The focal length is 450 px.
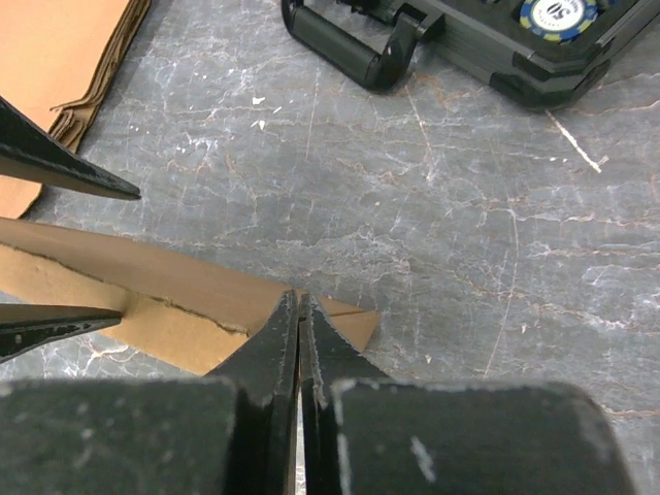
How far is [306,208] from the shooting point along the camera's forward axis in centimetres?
32.6

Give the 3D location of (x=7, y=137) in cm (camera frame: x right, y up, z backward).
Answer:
(-9.2, 3.1, -12.1)

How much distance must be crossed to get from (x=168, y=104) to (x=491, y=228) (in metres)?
0.294

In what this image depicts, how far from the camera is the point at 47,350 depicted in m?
0.342

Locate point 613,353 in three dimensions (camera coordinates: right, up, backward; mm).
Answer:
(154, -58, -251)

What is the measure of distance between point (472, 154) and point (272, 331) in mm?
247

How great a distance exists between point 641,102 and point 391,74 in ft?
0.523

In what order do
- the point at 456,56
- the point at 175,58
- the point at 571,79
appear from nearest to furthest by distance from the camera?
the point at 571,79, the point at 456,56, the point at 175,58

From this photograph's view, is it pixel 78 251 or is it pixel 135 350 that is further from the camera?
pixel 135 350

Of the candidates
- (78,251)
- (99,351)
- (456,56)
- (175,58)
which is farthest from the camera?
(175,58)

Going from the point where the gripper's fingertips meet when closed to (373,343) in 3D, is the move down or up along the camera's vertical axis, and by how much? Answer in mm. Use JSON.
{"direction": "down", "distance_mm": 44}

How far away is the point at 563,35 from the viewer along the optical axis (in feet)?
0.865

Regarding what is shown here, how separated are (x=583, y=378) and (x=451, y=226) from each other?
0.114 metres

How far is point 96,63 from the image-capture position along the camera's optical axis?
392 millimetres

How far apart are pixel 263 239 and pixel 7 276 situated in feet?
0.528

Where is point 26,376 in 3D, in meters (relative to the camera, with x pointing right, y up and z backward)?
(-0.242, -0.103, -0.339)

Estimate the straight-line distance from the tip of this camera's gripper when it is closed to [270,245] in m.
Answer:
0.178

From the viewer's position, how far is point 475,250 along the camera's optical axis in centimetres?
28.7

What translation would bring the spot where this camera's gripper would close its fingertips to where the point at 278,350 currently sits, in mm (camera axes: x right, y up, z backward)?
(0, -4, 57)

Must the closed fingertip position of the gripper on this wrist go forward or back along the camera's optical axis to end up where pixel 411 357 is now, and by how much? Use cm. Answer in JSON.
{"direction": "forward", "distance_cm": 12.6}

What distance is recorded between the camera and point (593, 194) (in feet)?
0.922

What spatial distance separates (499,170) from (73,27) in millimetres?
431

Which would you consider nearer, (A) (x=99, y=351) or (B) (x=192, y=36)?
(A) (x=99, y=351)

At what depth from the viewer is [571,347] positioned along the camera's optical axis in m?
0.257

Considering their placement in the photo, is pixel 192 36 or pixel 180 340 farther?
pixel 192 36

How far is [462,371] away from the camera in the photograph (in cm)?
26.5

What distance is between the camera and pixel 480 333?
27.0cm
